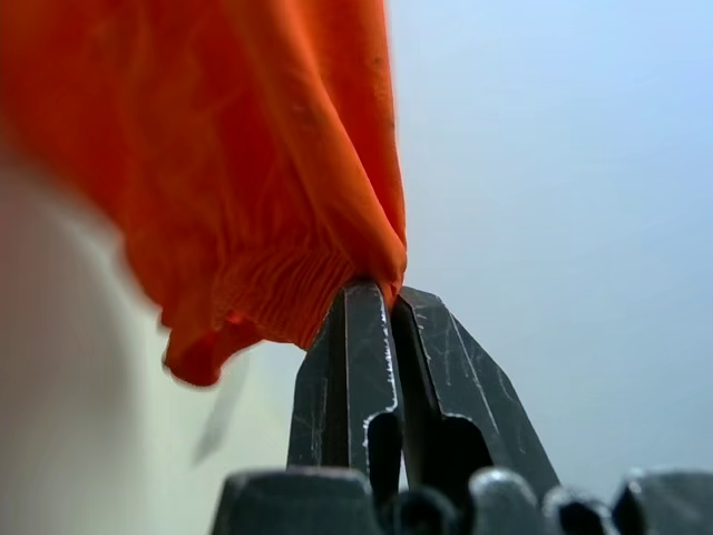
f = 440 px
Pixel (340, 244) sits 0.09 m from the camera.
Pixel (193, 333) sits 0.15 m from the camera.
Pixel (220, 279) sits 0.14 m from the camera.
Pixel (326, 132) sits 0.09 m from the camera.
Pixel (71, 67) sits 0.16 m from the camera.
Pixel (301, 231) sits 0.11 m from the camera.
